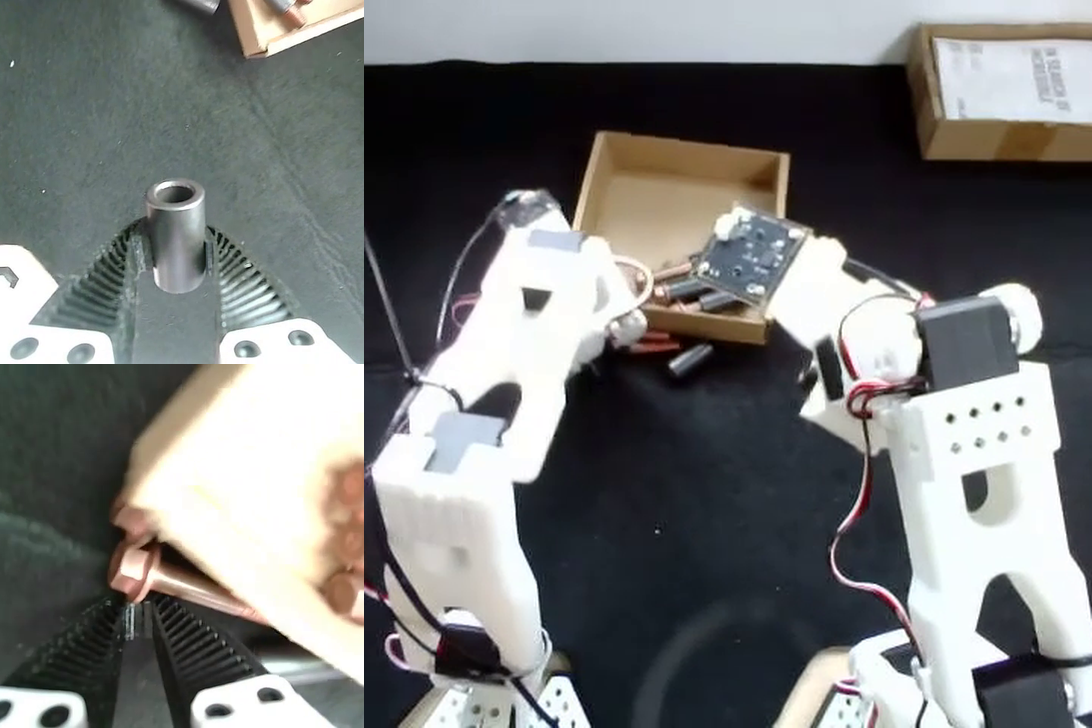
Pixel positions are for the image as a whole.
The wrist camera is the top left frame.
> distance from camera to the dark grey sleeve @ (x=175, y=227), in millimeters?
About 114 mm.
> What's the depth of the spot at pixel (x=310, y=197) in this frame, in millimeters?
About 327 mm.
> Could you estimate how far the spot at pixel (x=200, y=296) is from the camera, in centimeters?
About 31.6 cm.
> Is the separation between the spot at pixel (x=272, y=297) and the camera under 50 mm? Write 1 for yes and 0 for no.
0
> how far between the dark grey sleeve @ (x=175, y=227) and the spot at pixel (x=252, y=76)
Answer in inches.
About 8.4 in.
